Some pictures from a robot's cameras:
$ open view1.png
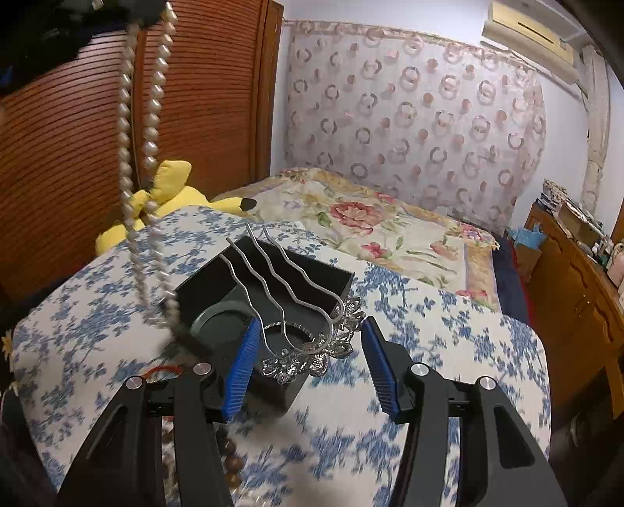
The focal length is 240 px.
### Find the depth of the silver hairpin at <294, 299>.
253 mm

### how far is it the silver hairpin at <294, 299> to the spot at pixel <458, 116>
1968 mm

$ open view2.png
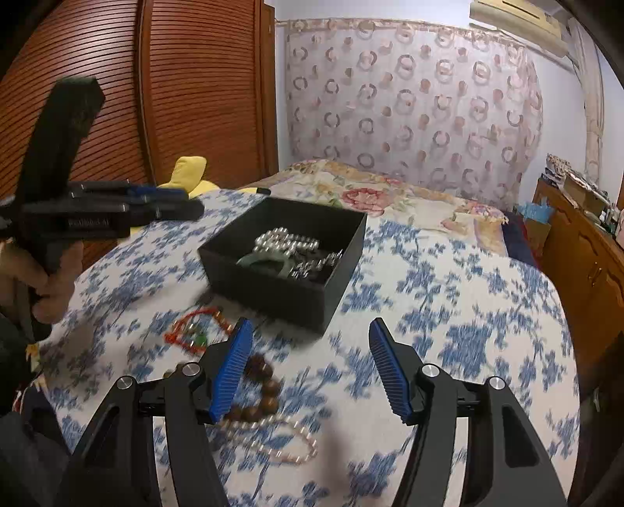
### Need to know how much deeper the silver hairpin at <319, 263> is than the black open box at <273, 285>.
53 mm

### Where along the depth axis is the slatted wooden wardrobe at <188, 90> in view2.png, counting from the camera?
719 mm

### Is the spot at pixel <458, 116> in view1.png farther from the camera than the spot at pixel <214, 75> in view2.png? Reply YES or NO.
YES

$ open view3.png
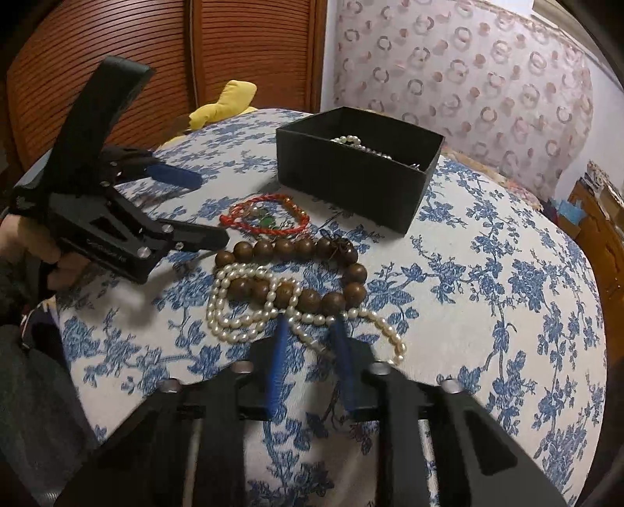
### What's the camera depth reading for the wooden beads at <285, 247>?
154 mm

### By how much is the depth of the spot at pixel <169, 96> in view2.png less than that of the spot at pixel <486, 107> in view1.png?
508 mm

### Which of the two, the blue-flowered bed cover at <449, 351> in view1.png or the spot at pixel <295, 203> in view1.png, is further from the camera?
the spot at pixel <295, 203> in view1.png

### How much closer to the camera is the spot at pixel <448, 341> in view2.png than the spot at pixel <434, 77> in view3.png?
1099 mm

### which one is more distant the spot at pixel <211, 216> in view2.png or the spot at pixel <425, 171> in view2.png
the spot at pixel <425, 171> in view2.png

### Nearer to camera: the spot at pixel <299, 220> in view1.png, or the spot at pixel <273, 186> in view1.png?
the spot at pixel <299, 220> in view1.png

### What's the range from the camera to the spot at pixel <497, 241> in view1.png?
1028 mm

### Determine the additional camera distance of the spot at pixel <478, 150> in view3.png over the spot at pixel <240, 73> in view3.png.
698 mm

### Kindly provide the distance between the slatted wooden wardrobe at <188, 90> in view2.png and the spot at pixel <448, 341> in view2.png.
1157 mm

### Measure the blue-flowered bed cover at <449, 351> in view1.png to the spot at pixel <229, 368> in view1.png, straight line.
234 mm

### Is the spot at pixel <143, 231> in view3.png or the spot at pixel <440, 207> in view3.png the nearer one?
the spot at pixel <143, 231> in view3.png

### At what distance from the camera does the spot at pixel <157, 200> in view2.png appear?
137 mm

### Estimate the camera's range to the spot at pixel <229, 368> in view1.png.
77 mm

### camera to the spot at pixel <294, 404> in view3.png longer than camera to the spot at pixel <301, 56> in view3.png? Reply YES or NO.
NO

